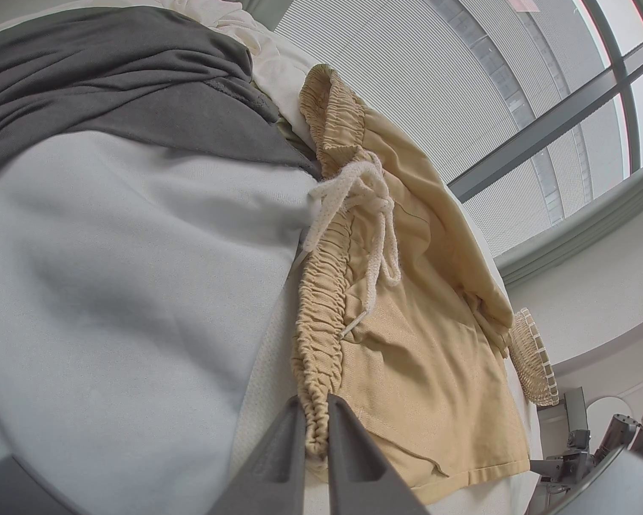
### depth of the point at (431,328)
184mm.

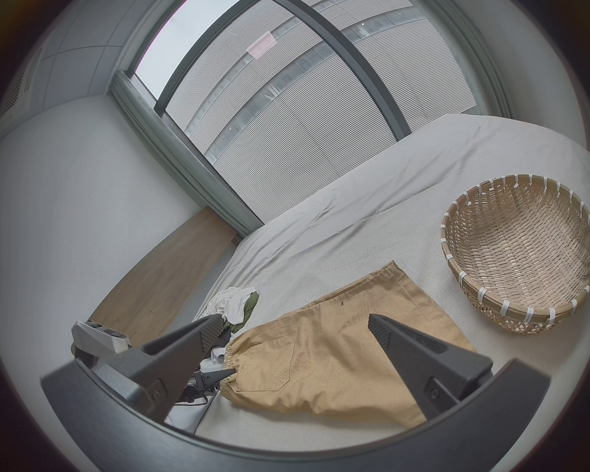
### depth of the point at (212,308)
593mm.

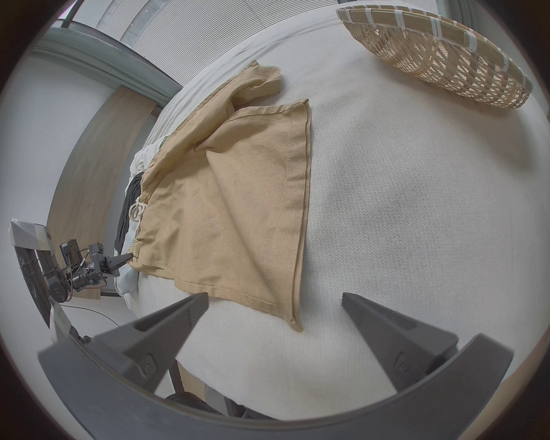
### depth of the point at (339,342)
90mm.

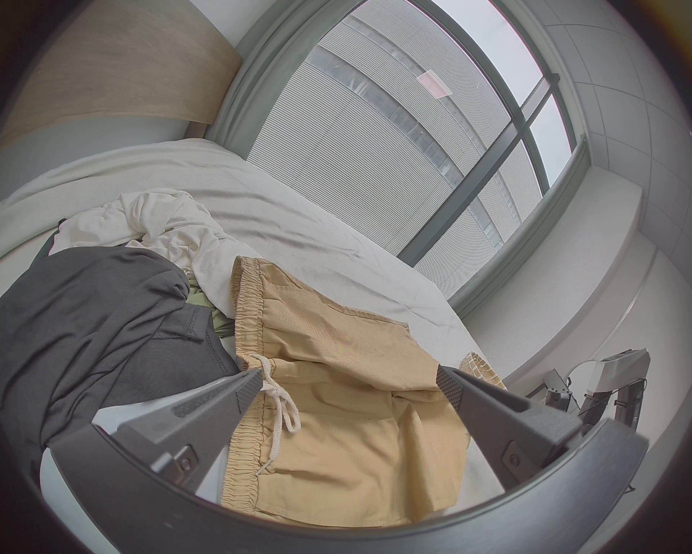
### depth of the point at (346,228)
1012mm.

